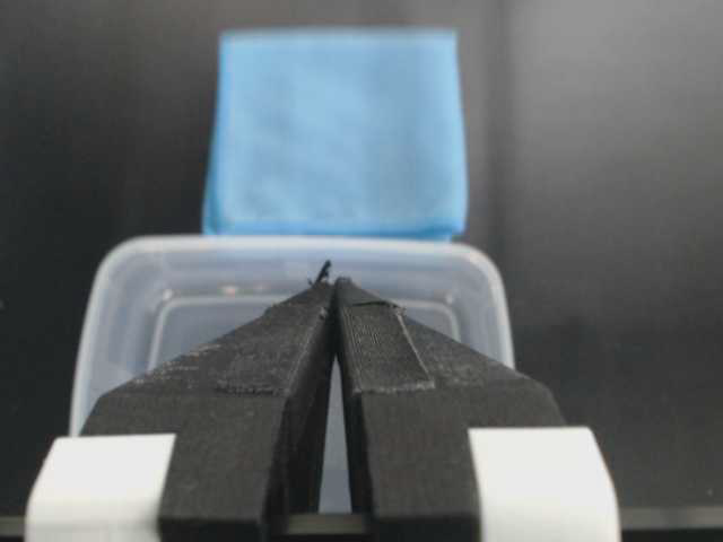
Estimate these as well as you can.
point (658, 331) vs point (270, 27) closest = point (658, 331)
estimated depth of point (292, 84) (centimetres) = 43.7
point (235, 128) depth estimate (centimetres) = 42.6
straight-line distance point (532, 20) to point (658, 331) (centimetres) = 21.6
point (656, 224)–point (235, 128) distance (centimetres) = 25.6
lens-to-point (532, 20) distance (centimetres) = 47.1
point (656, 224) camera distance (centimetres) = 42.4
point (276, 66) depth (centimetres) = 44.0
